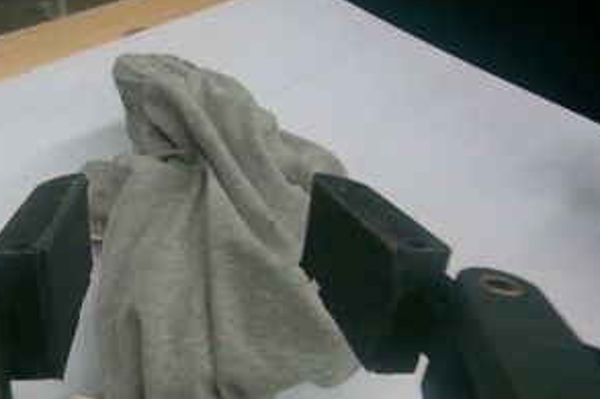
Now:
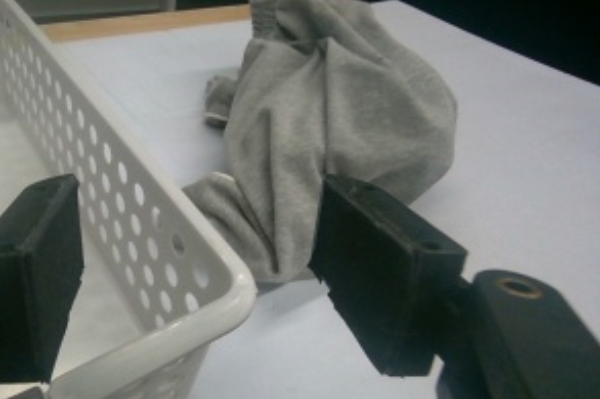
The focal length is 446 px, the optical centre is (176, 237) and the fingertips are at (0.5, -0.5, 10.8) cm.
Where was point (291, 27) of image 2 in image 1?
[165, 128]
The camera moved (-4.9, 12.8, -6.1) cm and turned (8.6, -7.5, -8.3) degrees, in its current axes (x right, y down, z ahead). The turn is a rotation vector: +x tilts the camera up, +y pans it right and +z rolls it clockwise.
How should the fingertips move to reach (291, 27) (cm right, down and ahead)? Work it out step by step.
Match in image 1: (165, 128)
Lens distortion: small
Without the rotation = (165, 128) rotated by (-8.6, 7.5, 8.3) degrees = (234, 200)
Parallax in y = 200 − 27 = 173 px
Pixels from centre = 200 − 237 = -37 px
Depth = (focal length × move down − pixels from centre × move ahead) ÷ parallax = (446 × 12.8 − (-37) × (-6.1)) ÷ 173 = (5708.8 − 225.7) ÷ 173 = 5483.1 ÷ 173 = 31.7 cm
Right of the camera ≈ 8.2 cm
Down from the camera ≈ -15.1 cm
From the fingertips = (right, down, depth) − fingertips = (8.2, -15.1, 31.7) − (0.5, -0.5, 10.8) = (7.7, -14.6, 20.9) cm
Would the fingertips close on that exact spot? no
